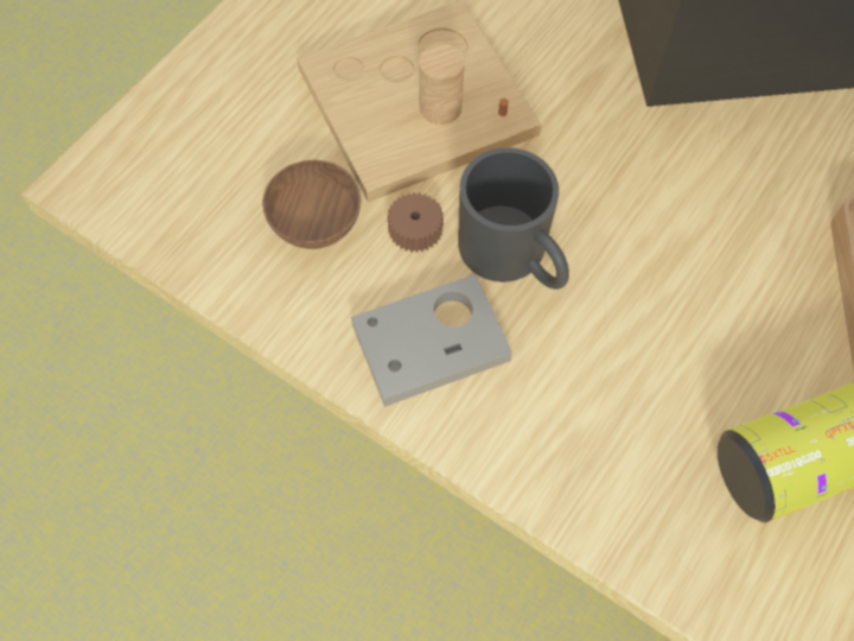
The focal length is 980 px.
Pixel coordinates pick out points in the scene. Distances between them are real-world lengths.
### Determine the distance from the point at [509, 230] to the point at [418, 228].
Around 9.6 centimetres

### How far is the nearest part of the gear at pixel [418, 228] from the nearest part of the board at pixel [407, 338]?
Around 4.1 centimetres

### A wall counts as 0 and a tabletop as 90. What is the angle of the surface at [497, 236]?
Around 1°

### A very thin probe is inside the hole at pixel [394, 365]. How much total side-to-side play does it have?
Around 1.0 centimetres

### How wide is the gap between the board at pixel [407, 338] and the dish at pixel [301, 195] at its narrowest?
Around 6.6 centimetres

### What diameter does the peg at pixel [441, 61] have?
Around 3.6 centimetres

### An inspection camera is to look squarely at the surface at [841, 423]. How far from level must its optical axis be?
Around 82°

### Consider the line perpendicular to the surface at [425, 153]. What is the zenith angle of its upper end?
Around 0°

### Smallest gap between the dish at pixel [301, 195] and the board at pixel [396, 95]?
Around 0.6 centimetres

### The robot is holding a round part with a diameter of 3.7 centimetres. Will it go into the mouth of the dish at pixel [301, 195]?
Yes

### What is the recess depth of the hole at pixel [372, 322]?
Around 0.7 centimetres

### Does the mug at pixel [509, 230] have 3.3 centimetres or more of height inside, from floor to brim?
Yes

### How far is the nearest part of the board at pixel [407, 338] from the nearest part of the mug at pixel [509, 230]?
Around 0.7 centimetres

